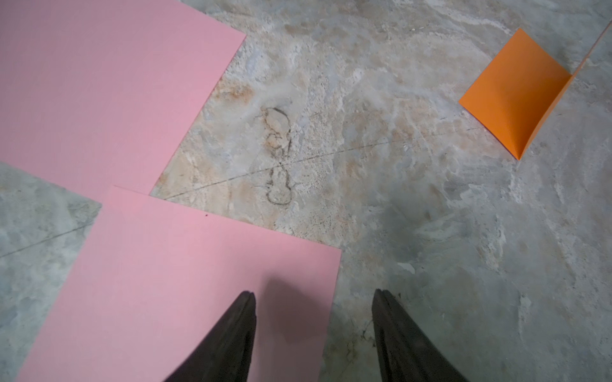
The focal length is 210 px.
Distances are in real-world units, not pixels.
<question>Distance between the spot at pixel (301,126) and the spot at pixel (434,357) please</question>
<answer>Approximately 11.7 centimetres</answer>
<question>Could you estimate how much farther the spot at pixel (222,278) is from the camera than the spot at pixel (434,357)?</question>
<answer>Approximately 4.1 centimetres</answer>
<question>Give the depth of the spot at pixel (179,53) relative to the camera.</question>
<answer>Approximately 13.3 centimetres</answer>
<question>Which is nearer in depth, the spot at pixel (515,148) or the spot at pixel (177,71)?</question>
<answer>The spot at pixel (177,71)</answer>
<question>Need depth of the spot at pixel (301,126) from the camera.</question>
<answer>Approximately 13.4 centimetres</answer>
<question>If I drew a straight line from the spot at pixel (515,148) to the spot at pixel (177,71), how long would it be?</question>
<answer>Approximately 24.4 centimetres</answer>
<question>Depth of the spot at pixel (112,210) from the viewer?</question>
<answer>Approximately 10.4 centimetres</answer>
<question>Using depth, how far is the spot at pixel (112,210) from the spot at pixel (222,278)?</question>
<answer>Approximately 6.1 centimetres</answer>
